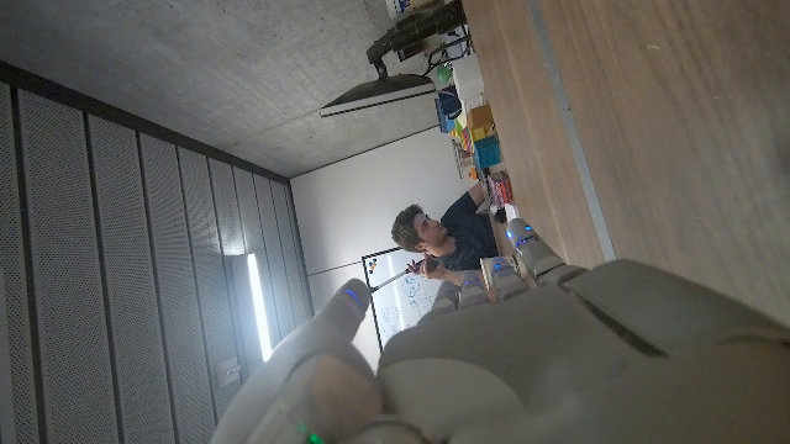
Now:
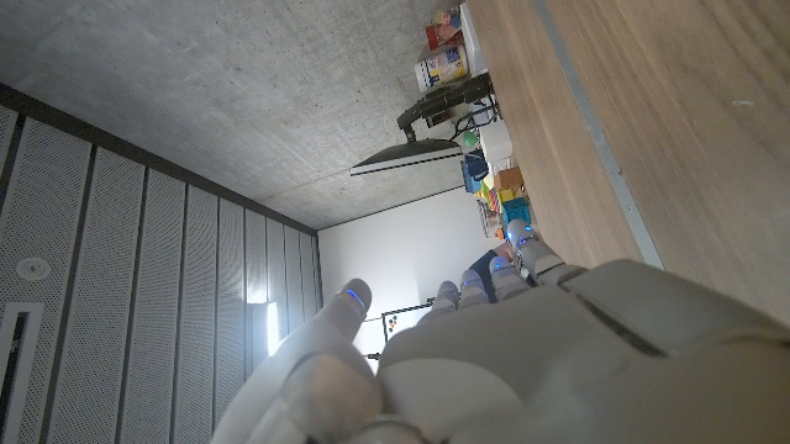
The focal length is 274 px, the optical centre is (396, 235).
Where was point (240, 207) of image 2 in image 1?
[202, 156]
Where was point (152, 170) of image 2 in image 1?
[92, 117]
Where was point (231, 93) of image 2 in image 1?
[172, 20]
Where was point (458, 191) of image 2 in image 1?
[432, 131]
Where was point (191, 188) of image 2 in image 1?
[143, 136]
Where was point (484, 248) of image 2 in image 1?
[460, 190]
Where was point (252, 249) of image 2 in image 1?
[222, 202]
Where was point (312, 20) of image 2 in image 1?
out of view
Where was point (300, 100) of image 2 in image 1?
[256, 29]
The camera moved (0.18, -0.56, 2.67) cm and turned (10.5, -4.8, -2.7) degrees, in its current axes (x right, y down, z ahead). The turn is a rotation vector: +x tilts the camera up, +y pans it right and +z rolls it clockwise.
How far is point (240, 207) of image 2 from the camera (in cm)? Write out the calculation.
Same point in image 1: (202, 156)
Lens distortion: small
Without the rotation = (202, 156) rotated by (-10.5, 4.8, 2.7) degrees = (243, 203)
Parallax in y = 203 - 207 = -4 px, too small to triangulate
Depth ≈ 189.4 cm
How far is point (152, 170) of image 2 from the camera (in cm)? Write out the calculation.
Same point in image 1: (92, 117)
Lens distortion: small, but non-square pixels can throw off triangulation
Depth ≈ 140.9 cm
